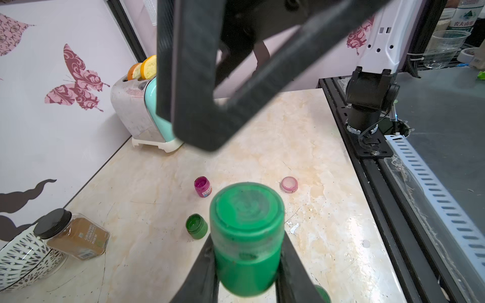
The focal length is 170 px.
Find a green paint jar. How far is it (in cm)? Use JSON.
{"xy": [246, 235], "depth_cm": 6.2}
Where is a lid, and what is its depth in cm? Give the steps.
Location: (246, 207)
Edges: (209, 214), (283, 209)
Size in the image = sqrt((283 - 209)**2 + (214 - 209)**2) = 74 px
Real size ~ 3.1 cm
Depth = focal length * real size / size in the image = 170 * 3.1 / 74 = 7.1 cm
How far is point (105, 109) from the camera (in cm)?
59.5
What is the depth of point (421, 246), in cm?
25.8
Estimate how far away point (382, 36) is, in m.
0.30
